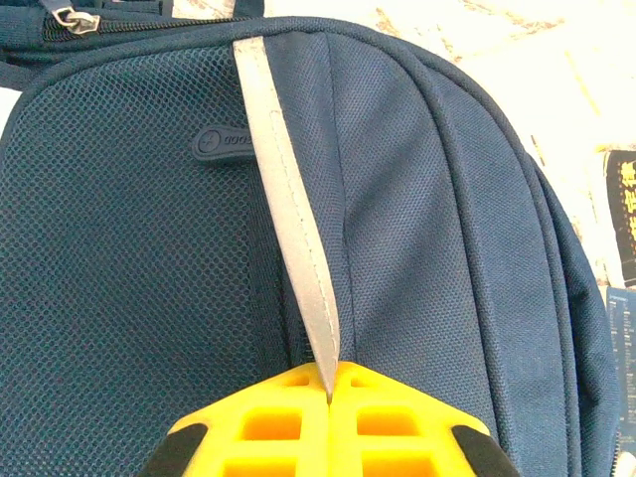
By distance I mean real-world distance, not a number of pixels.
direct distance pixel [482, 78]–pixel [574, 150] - 14.3 cm.
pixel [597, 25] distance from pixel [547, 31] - 10.6 cm.
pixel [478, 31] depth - 39.1 cm.
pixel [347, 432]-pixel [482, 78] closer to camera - Pixel [347, 432].
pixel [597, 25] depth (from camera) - 48.4 cm.
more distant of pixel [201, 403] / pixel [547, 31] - Pixel [547, 31].
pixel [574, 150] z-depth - 42.7 cm.
